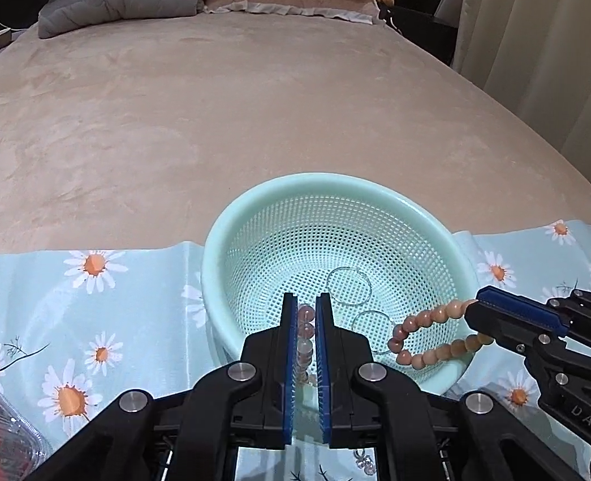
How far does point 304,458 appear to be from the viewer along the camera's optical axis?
214 millimetres

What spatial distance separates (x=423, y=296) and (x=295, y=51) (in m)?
0.691

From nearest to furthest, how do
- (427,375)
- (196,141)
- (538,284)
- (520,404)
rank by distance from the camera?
1. (427,375)
2. (520,404)
3. (538,284)
4. (196,141)

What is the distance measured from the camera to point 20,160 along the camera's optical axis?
37.8 cm

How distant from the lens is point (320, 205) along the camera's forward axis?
12.46 inches

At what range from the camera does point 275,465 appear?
0.207 metres

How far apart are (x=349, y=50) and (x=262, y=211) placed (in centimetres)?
73.6

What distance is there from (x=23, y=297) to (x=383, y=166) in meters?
0.456

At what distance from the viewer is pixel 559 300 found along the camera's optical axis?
0.160 m

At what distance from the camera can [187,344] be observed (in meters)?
0.254

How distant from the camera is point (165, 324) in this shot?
0.262m

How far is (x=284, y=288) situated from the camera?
310 millimetres

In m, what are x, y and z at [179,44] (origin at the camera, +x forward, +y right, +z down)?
(0.726, -0.290, -0.476)

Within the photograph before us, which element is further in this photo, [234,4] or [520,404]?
[234,4]

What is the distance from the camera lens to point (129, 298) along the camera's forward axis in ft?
0.895

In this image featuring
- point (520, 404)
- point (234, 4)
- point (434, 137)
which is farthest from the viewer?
point (234, 4)

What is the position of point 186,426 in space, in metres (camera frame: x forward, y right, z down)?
(0.060, -0.022, 0.038)

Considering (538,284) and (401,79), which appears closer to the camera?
(538,284)

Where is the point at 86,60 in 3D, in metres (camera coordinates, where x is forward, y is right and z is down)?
(0.633, -0.500, -0.412)

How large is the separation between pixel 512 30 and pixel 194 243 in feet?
5.069

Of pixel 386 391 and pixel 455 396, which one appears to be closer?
pixel 386 391

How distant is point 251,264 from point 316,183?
0.297ft

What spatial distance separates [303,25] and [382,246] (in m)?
0.938
